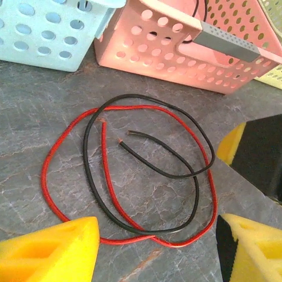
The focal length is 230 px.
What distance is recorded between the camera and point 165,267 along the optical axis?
17.1 centimetres

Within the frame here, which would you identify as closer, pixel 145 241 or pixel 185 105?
pixel 145 241

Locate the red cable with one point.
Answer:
(43, 177)

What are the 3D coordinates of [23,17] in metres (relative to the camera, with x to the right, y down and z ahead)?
(-0.070, -0.073, 0.141)

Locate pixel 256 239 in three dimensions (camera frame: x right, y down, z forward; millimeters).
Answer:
(35, 30, 67)

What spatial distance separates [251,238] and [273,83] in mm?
407

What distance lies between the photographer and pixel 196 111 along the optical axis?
26.7 cm

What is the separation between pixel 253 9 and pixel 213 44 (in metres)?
0.158

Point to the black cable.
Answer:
[85,147]

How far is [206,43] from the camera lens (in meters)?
0.191

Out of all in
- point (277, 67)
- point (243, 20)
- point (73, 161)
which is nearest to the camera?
point (73, 161)

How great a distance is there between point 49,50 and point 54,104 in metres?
0.039

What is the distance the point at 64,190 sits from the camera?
0.159 metres

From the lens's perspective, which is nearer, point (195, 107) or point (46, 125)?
point (46, 125)

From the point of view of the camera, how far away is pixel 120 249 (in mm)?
161

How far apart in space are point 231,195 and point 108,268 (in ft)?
0.483

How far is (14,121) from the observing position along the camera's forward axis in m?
0.163

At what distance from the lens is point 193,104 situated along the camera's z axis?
0.886 ft

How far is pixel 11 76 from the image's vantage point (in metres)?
0.175
